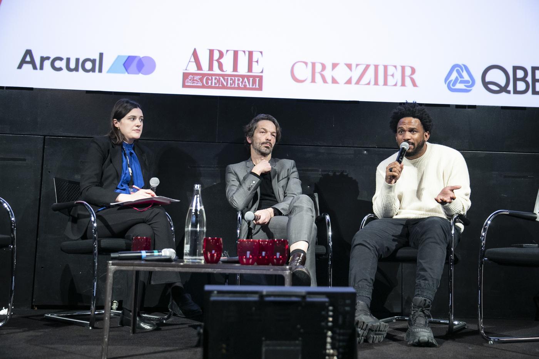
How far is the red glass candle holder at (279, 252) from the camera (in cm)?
187.3
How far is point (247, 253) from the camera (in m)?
1.870
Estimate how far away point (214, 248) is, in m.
1.832
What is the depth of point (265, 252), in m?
1.862
